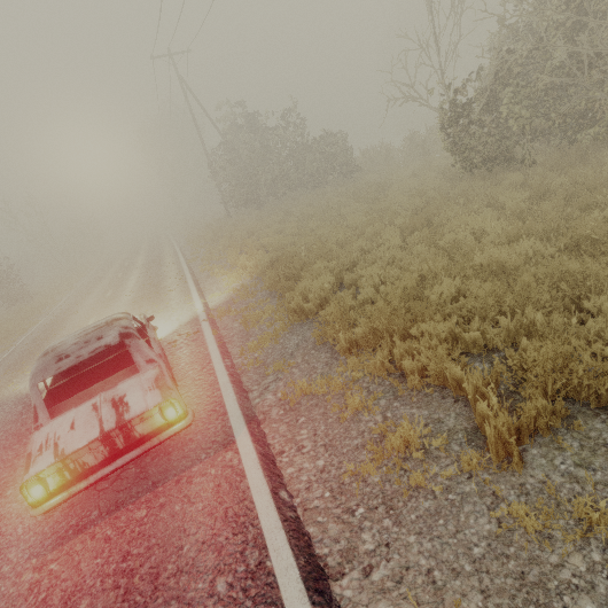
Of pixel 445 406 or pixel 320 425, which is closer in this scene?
pixel 445 406

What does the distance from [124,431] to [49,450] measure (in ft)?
2.53

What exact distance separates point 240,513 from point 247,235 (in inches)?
655

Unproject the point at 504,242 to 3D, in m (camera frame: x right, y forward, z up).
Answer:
(3.48, 6.53, 1.07)

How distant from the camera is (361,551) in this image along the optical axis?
2.84 m

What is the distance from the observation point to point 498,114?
35.6 ft

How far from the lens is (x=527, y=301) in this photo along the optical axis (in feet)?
15.8

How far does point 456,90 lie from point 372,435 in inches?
396

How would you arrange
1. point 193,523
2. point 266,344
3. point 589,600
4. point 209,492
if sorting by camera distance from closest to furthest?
point 589,600 → point 193,523 → point 209,492 → point 266,344

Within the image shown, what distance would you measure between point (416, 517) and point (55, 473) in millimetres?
3396

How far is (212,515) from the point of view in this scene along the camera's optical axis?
341 centimetres

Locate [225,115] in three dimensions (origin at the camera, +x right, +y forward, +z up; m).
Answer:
(-5.74, 26.74, 13.67)

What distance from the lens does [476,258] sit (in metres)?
5.81

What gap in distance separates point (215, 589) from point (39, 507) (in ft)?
6.59

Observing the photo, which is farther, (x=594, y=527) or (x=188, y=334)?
(x=188, y=334)

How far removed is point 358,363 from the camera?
5.13 m

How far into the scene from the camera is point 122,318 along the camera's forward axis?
5.27 m

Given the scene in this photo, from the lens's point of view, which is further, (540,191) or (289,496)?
(540,191)

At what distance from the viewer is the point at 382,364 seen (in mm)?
4862

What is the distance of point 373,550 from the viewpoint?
2824 millimetres

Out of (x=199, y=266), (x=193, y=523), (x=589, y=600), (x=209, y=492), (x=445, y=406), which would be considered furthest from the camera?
(x=199, y=266)

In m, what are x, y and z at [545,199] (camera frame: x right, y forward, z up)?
(5.30, 8.28, 2.30)
